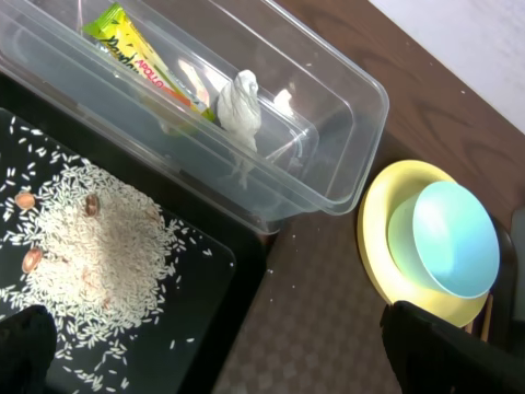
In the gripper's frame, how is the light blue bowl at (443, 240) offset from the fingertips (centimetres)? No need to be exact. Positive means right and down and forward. 26, 15, 27
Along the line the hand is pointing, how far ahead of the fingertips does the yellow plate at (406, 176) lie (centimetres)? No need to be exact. 33
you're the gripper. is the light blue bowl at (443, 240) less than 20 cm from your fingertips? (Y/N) N
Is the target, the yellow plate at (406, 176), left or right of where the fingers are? right
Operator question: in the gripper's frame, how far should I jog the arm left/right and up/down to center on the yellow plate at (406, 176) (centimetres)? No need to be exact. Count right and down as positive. 23, 9
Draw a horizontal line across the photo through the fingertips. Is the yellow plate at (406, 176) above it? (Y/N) Y
